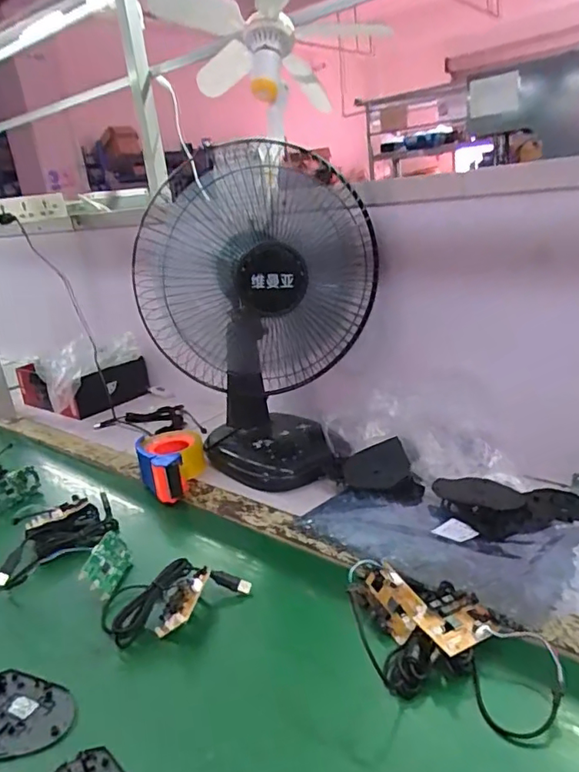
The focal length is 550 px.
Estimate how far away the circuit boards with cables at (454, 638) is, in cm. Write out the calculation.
Edges: (349, 603), (565, 688)
Physical size ≈ 20.4 cm
Size in the image = √((565 - 349)² + (688 - 603)²) = 232 px
Distance from the camera = focal length · physical size / size in the image = 550 · 20.4 / 232 = 48.4 cm
